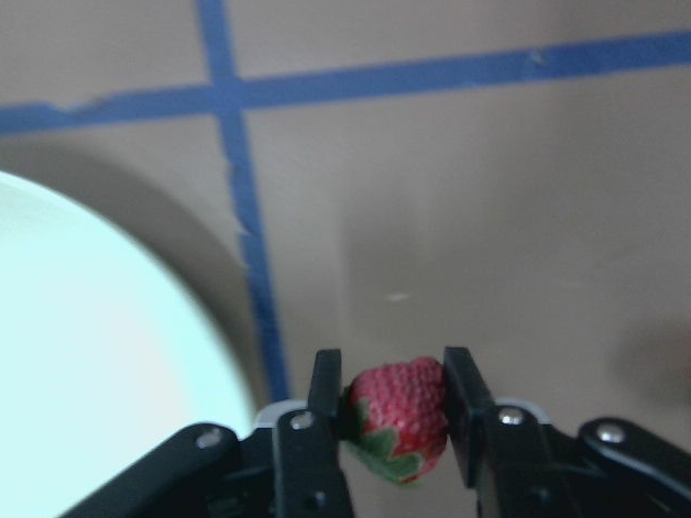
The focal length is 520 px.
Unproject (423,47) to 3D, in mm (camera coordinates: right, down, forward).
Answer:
(23, -63, 153)

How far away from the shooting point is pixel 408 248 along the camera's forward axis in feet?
0.557

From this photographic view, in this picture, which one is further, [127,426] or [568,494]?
[127,426]

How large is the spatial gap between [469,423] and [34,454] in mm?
168

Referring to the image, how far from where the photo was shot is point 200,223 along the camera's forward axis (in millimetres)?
170

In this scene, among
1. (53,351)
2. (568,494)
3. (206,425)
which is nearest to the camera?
(568,494)

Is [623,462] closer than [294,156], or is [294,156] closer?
[623,462]

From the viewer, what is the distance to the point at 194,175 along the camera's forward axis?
6.56 inches

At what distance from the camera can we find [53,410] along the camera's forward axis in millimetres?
190

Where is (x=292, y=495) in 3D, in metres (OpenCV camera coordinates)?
(-0.008, 0.038, 0.082)

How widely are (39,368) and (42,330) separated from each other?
0.016 metres

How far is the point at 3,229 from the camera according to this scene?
0.526 feet

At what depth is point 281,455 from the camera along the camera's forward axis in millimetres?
100

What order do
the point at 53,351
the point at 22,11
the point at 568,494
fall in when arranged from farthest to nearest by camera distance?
the point at 53,351 > the point at 22,11 > the point at 568,494

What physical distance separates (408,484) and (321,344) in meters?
0.062

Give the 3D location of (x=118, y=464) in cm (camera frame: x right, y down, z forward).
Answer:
(-8.5, 7.7, 19.4)

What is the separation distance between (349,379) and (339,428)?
0.062m

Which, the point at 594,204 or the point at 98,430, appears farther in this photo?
the point at 98,430

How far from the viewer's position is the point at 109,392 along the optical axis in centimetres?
18.6

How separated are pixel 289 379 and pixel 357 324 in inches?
1.29

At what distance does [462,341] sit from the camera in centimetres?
17.9

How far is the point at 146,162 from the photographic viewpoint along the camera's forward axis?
0.543 ft

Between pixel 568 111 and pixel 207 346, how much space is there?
0.463ft
